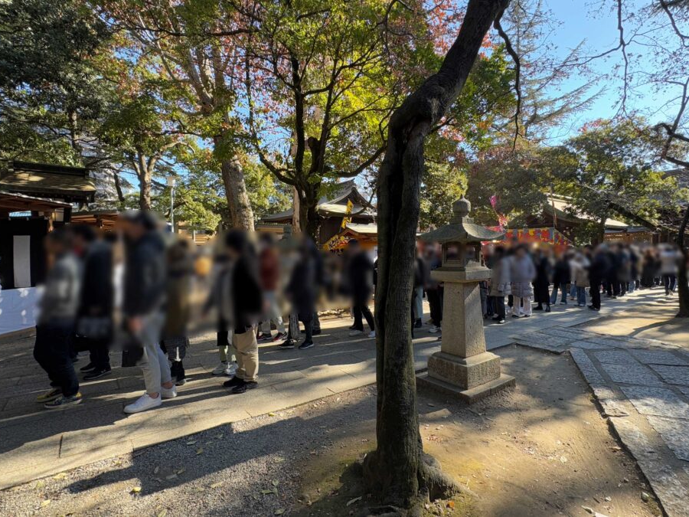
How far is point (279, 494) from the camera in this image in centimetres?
343

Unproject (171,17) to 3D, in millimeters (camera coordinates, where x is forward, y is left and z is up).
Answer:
(7232, 3327, 4708)

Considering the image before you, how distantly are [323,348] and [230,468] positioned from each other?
4.04 meters

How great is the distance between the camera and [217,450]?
13.5 feet

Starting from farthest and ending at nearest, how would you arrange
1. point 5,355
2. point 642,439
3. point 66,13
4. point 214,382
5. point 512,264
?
point 66,13, point 5,355, point 214,382, point 642,439, point 512,264

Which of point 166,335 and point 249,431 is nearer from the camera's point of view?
point 166,335

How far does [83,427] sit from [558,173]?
7.08 meters

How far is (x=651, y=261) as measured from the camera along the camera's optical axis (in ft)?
5.01

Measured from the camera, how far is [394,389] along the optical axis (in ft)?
10.4

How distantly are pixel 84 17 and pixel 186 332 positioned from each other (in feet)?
38.8

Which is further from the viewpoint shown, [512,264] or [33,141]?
[33,141]

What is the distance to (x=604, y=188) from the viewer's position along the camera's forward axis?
2.71 metres

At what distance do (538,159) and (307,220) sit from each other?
36.2 ft

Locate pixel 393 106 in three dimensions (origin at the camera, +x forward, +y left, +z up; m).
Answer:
(7.76, -1.14, 3.39)

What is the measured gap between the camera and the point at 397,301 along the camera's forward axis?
9.95ft

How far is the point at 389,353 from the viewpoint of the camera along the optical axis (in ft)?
10.3

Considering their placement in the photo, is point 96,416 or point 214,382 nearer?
point 96,416

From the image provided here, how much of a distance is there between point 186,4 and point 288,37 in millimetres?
1789

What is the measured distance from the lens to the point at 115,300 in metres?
0.81

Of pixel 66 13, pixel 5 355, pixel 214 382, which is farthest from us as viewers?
pixel 66 13

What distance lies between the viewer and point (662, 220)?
197cm

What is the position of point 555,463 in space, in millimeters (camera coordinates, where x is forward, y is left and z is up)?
(3706, -2344, -2258)

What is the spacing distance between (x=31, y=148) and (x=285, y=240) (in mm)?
15581
